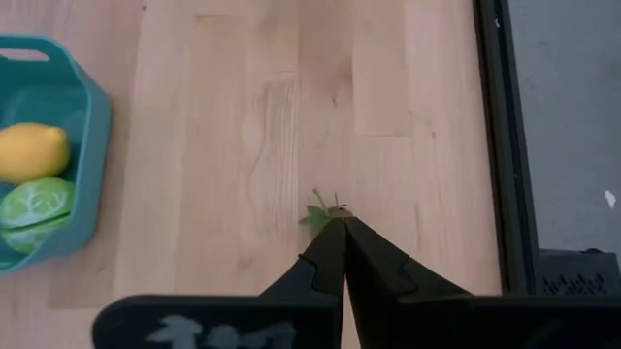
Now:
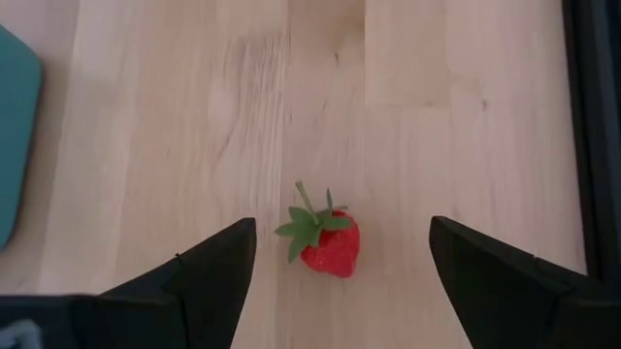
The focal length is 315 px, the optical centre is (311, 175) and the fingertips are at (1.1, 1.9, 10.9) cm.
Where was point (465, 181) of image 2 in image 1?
[422, 186]
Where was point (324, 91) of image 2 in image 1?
[326, 124]
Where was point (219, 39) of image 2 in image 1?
[248, 85]
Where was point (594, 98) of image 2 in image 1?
[498, 131]
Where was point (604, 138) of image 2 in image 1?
[504, 157]
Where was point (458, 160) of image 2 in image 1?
[417, 172]
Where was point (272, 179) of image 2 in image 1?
[292, 186]
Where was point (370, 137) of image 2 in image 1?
[359, 156]
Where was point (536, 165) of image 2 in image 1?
[466, 175]
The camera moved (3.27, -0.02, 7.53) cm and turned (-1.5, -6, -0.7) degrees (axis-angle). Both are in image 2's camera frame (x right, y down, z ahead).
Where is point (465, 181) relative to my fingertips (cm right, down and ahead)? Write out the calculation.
Same point in image 1: (422, 186)
Lens distortion: small
Corrected for the turn = (422, 186) rotated by (1.5, 6, 0.7) degrees = (460, 180)
Disparity in x = 460 - 465 = -5 px, too small to triangulate
Depth ≈ 16.9 cm
Right of the camera = (x - centre x) × depth / focal length = (465 - 311) × 16.9 / 315 = 8.3 cm
Down from the camera = (y - centre y) × depth / focal length = (181 - 175) × 16.9 / 315 = 0.3 cm
From the fingertips = (right, down, depth) - fingertips = (8.3, 0.3, 16.9) - (1.1, 1.9, 10.9) = (7.2, -1.6, 6.0) cm
Would closing now pinch that exact spot? no
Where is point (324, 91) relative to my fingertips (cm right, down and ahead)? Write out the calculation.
Same point in image 1: (326, 124)
Lens distortion: small
Corrected for the turn = (326, 124) rotated by (1.5, 6, 0.7) degrees = (360, 115)
Disparity in x = 360 - 324 = 36 px
Pixels from centre = 360 - 311 = 49 px
Depth = (focal length × move right - pixels from centre × move ahead) / disparity = (315 × 3.27 - 49 × 7.53) / 36 = (1030.05 - 368.97) / 36 = 661.08 / 36 = 18.4 cm
Right of the camera = (x - centre x) × depth / focal length = (324 - 311) × 18.4 / 315 = 0.8 cm
Down from the camera = (y - centre y) × depth / focal length = (91 - 175) × 18.4 / 315 = -4.9 cm
From the fingertips = (right, down, depth) - fingertips = (0.8, -4.9, 18.4) - (1.1, 1.9, 10.9) = (-0.3, -6.8, 7.5) cm
Would closing now pinch that exact spot? no
